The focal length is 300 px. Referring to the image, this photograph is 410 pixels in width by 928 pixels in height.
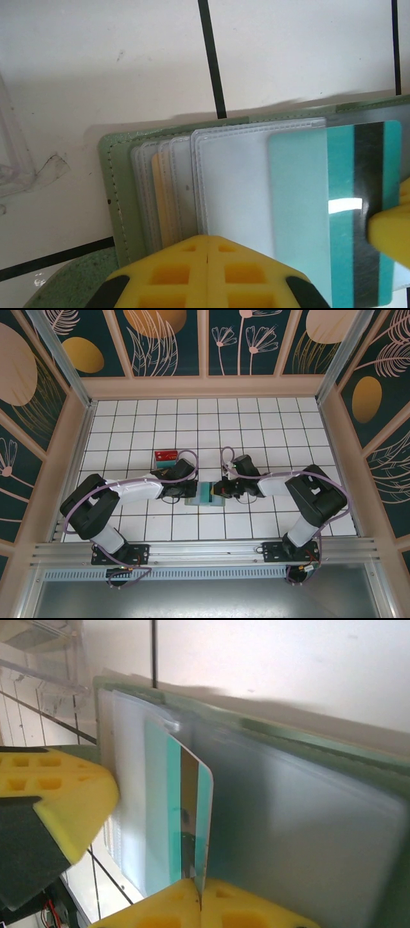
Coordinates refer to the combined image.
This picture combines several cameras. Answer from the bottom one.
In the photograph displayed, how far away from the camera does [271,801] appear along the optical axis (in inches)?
2.98

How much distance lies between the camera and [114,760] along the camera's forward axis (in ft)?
0.449

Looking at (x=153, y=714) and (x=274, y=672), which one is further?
(x=153, y=714)

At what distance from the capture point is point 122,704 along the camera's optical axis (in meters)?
0.124

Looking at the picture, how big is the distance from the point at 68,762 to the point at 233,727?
9.1 centimetres

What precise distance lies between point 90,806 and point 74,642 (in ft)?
0.326

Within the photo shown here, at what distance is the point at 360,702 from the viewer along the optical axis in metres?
0.063

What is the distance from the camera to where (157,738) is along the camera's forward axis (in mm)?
102

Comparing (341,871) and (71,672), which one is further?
(71,672)

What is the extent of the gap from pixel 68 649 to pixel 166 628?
101mm

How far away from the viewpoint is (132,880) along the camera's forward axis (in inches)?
5.57

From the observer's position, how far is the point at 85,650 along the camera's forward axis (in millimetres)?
164

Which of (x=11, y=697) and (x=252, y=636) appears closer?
(x=252, y=636)

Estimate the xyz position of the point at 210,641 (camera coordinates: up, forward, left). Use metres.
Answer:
(0.040, 0.092, -0.002)

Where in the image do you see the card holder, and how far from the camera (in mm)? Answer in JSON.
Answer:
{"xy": [270, 729], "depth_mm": 80}

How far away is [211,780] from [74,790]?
6.7 cm

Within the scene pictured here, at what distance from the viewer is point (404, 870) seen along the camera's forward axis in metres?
0.058

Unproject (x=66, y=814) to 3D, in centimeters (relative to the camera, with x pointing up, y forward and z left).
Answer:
(-1.6, 11.6, 5.5)
